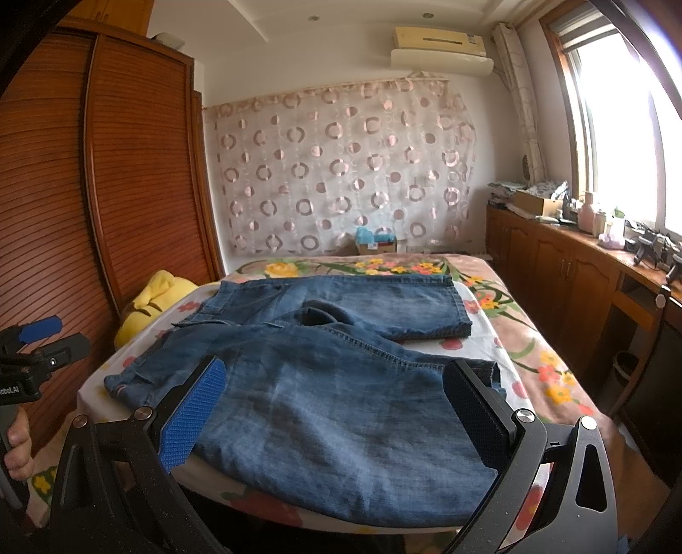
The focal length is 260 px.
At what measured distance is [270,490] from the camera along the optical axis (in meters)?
0.16

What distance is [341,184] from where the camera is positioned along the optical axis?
206.1 centimetres

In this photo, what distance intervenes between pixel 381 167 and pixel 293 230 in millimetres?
931

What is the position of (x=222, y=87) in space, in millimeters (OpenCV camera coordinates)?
(-1037, -1812, 1780)

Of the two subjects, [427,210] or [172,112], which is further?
[427,210]

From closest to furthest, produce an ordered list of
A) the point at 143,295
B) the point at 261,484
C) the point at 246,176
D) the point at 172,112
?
the point at 261,484
the point at 143,295
the point at 172,112
the point at 246,176

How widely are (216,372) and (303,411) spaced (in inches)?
7.02

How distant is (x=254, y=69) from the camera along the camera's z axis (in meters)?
1.70

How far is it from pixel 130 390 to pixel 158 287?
58.8cm

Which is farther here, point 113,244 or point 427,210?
point 427,210

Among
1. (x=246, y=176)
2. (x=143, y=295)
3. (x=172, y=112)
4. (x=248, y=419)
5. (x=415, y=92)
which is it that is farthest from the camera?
(x=246, y=176)

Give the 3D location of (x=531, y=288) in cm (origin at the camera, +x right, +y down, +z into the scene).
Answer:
(130.2, 4.7, 136.8)

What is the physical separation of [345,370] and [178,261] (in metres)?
1.14

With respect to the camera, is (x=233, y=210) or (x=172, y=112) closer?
(x=172, y=112)

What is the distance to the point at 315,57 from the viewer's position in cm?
162.8

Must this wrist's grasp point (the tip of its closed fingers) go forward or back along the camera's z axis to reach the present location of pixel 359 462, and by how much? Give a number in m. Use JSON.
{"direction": "forward", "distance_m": 0.062}

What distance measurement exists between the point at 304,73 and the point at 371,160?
994mm

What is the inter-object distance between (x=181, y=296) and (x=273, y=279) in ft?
1.41

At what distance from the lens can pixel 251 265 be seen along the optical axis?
155.7 cm

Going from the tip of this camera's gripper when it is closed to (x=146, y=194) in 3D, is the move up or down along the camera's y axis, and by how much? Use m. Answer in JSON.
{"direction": "up", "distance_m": 0.412}

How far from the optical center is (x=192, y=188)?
120.8cm

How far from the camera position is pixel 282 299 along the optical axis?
0.48 m

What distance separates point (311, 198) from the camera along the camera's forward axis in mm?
2127

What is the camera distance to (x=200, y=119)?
70.70 inches

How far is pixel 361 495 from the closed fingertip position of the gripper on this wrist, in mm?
136

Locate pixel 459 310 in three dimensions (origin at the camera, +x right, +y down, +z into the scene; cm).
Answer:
(21.8, 5.1, 41.8)

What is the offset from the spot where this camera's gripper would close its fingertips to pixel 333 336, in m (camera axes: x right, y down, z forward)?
(-0.002, 0.034, 0.204)
